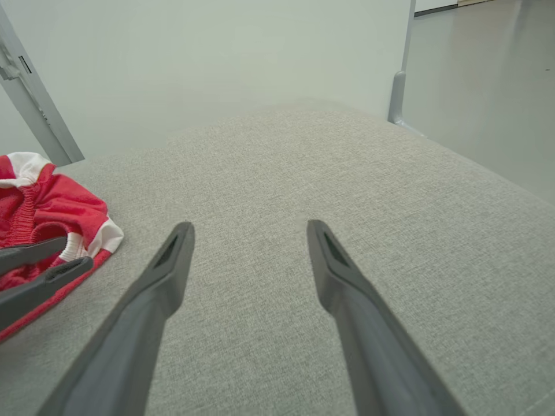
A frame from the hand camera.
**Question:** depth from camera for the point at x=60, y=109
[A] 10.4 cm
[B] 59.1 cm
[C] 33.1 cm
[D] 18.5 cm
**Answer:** [B] 59.1 cm

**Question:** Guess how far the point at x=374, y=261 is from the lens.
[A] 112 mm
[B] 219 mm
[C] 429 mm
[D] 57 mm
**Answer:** [B] 219 mm

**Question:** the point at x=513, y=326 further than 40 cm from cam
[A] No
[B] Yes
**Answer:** [A] No

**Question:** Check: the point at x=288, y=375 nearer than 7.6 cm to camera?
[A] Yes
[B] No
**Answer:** [B] No

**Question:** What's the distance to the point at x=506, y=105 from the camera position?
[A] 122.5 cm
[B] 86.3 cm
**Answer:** [A] 122.5 cm

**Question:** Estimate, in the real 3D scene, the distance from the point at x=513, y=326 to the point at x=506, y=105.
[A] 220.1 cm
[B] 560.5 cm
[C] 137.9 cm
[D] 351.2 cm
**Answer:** [C] 137.9 cm

